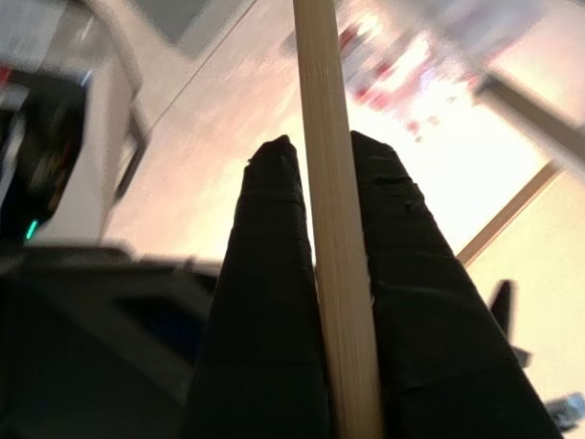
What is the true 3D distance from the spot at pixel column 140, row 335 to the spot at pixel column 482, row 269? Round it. The distance from the spot at pixel column 140, row 335 to the spot at pixel column 482, row 269 is 2.27 m.
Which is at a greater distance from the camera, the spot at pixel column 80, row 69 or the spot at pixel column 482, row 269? Given the spot at pixel column 80, row 69 and the spot at pixel column 482, row 269, the farther one from the lens is the spot at pixel column 482, row 269.
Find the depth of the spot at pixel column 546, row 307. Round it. The spot at pixel column 546, row 307 has a depth from the camera of 2.48 m.
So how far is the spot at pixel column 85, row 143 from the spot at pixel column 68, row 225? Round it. The estimated distance from the spot at pixel column 68, row 225 to the spot at pixel column 85, row 143 is 0.16 m.
